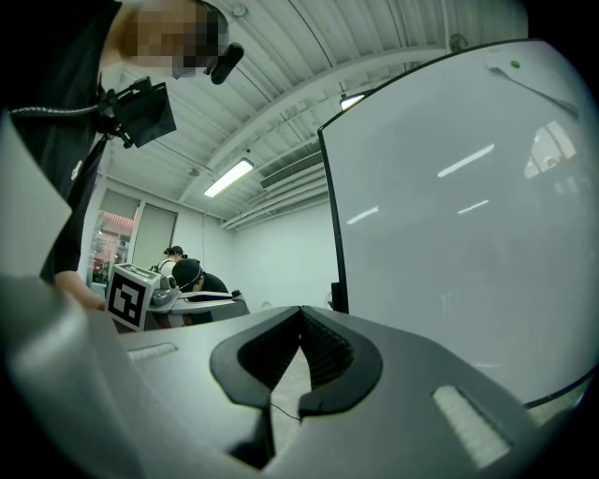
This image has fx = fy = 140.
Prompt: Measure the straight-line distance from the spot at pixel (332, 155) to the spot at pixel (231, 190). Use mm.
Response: 2667 mm

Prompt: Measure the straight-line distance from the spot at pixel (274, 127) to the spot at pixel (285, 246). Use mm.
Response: 1993 mm

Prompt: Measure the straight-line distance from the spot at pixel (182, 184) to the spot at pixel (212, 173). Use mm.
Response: 1011 mm

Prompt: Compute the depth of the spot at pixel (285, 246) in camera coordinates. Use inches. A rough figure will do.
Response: 108 in

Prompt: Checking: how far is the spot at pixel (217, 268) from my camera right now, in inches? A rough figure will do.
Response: 125 in

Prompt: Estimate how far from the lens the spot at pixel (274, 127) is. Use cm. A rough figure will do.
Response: 143 cm

